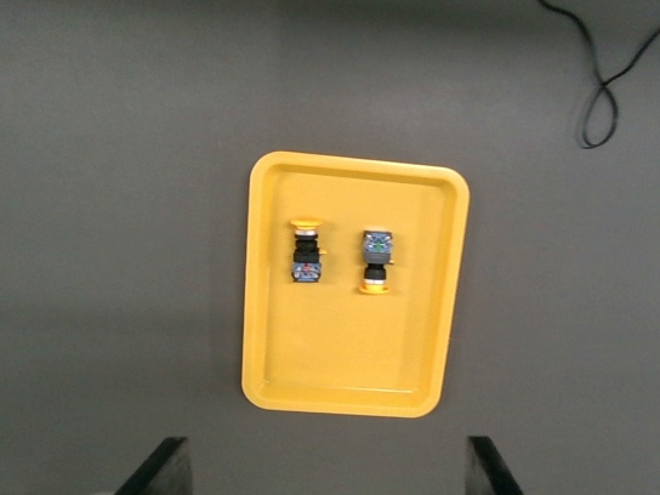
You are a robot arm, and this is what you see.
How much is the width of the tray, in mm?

I'd put it at 270 mm.

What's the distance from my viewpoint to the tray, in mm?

Close to 644 mm.

